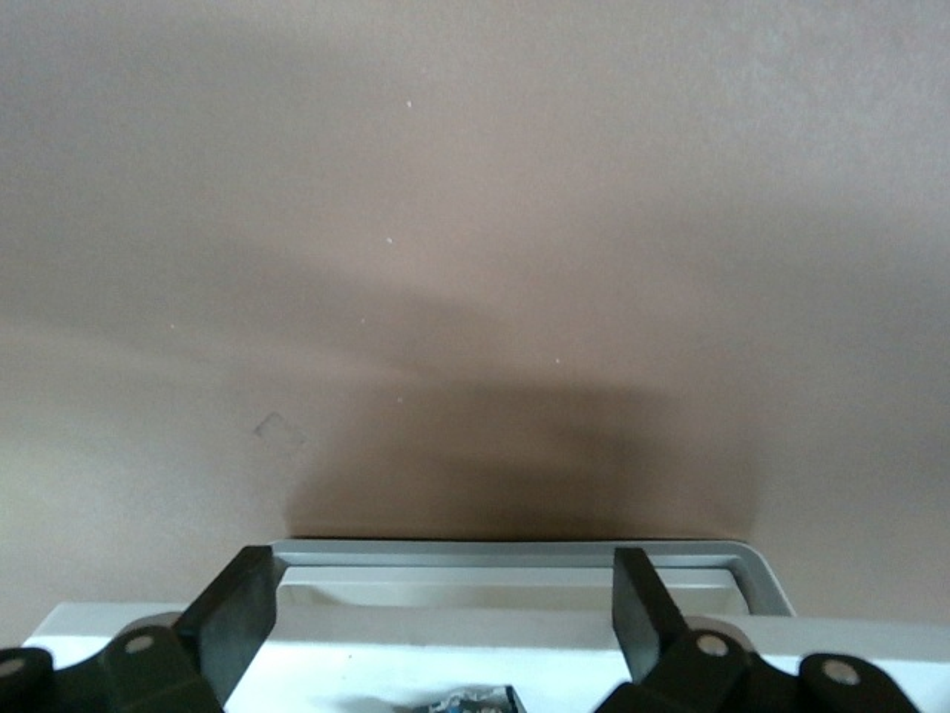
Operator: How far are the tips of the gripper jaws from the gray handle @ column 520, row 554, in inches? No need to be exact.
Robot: 6 in.
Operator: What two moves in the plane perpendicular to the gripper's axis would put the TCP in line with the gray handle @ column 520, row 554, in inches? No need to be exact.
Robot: Right 1 in; down 2 in.
